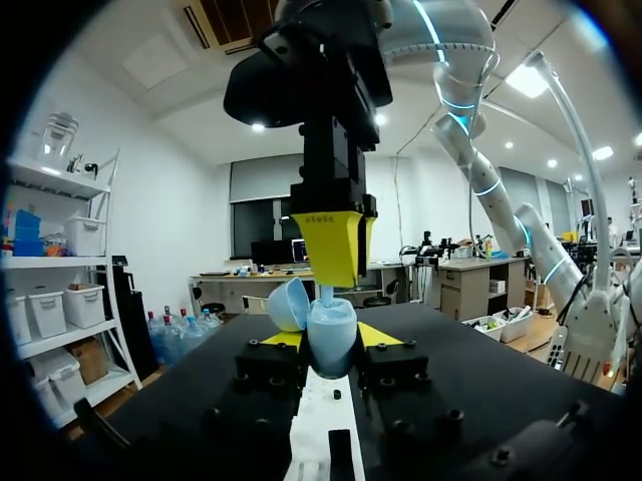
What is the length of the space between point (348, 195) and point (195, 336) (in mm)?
1732

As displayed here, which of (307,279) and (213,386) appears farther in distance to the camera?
(307,279)

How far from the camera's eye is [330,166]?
3.12 inches

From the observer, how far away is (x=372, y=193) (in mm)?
3037

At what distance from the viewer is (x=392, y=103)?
6.003 feet

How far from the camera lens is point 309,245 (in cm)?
9.3

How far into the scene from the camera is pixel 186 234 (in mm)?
2232

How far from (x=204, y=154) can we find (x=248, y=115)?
323.2 cm

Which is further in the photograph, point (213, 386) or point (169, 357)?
point (169, 357)

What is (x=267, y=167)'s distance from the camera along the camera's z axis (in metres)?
3.062

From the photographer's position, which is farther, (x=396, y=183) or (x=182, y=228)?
(x=396, y=183)

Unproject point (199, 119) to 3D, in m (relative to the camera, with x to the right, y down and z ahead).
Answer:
(-1.456, -1.383, 1.693)

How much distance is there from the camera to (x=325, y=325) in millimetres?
91

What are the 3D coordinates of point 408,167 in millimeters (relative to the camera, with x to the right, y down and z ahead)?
(1249, -1234, 3070)

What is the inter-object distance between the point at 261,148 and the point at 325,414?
3117 millimetres

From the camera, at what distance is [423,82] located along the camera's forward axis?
4.698 feet

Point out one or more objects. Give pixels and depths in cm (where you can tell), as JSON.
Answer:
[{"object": "lid", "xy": [287, 304]}, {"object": "small pale earbud", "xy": [326, 294], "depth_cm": 10.5}]

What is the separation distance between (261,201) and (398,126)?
89.45 inches
